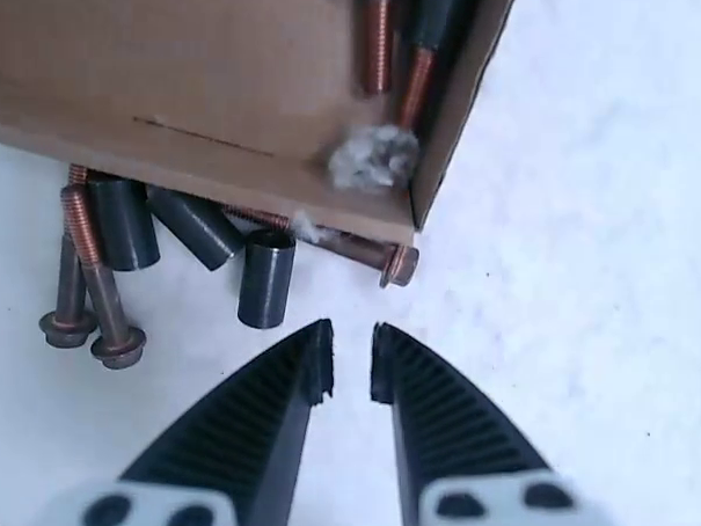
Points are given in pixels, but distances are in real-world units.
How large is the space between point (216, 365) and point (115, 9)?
13.6cm

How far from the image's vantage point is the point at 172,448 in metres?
0.090

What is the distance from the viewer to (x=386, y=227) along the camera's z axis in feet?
0.485

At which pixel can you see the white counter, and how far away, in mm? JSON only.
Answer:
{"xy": [585, 217], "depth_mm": 187}

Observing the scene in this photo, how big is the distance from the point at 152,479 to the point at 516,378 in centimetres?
16.7

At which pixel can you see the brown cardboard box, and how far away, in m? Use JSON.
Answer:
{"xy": [216, 147], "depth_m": 0.173}

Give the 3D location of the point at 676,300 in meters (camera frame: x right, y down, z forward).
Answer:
(0.125, 0.014, 0.197)

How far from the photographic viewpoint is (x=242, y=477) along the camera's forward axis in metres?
0.084

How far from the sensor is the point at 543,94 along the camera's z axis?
172 mm

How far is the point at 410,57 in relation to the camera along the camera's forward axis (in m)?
0.161

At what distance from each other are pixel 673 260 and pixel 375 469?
6.03 inches

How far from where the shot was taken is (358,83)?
0.557 ft

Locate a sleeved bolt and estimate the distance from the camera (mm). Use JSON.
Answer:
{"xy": [437, 20], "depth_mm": 148}

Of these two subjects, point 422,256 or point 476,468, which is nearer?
point 476,468

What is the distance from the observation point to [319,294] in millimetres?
206

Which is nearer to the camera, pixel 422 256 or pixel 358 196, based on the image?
pixel 358 196

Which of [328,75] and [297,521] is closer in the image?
[328,75]

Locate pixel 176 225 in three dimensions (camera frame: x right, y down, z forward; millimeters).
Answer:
(-59, -13, 181)

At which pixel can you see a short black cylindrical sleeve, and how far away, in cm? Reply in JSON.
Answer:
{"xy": [267, 280], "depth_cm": 18.2}

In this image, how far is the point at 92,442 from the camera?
0.801 feet

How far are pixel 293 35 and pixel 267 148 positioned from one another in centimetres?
3.7
